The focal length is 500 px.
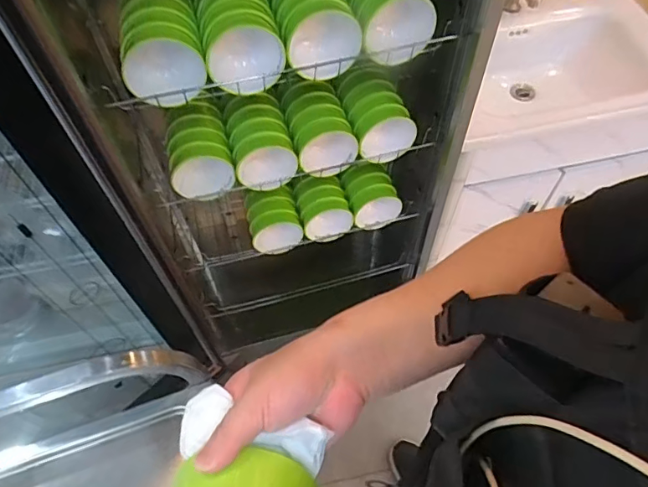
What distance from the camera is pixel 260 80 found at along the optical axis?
719 mm

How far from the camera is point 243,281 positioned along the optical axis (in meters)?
1.67

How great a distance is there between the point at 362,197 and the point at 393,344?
2.544ft

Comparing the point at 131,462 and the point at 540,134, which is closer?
the point at 131,462

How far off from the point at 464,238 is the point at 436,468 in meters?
1.06

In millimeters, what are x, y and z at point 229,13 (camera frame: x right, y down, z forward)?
(-129, -313, 690)

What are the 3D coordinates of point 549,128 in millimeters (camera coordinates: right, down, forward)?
(467, -237, 1037)

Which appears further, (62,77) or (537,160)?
(537,160)

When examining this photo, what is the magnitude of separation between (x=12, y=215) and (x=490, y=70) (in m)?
1.14

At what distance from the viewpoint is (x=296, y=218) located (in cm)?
109.2

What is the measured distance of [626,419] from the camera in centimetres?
22.9

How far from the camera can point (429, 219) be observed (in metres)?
1.24

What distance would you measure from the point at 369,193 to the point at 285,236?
0.21 m

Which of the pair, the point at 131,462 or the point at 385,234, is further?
the point at 385,234

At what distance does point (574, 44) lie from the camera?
127.2 centimetres

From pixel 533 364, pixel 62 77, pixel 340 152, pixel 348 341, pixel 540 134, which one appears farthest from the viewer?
pixel 540 134

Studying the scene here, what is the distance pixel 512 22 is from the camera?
1237 millimetres

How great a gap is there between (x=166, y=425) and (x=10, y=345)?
2.156ft

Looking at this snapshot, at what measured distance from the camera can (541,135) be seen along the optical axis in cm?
105.0

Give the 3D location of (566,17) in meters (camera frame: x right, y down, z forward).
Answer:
(0.597, -0.557, 1.238)

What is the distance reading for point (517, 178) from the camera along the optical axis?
1.18 metres

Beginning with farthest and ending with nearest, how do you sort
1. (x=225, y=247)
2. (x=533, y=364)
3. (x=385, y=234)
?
(x=225, y=247) → (x=385, y=234) → (x=533, y=364)

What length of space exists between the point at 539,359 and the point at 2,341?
126.0 centimetres
